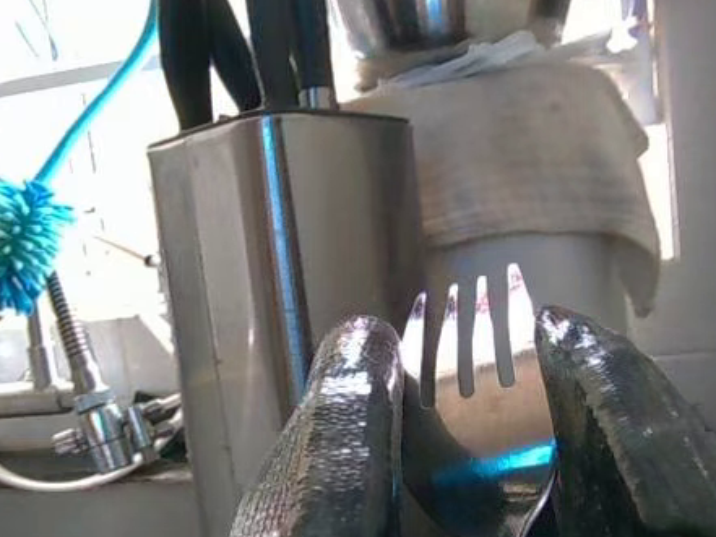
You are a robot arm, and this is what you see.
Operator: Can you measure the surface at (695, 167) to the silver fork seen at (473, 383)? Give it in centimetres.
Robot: 48.9
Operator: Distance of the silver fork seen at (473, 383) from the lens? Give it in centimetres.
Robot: 10.0
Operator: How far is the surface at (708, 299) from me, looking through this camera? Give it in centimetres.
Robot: 51.0
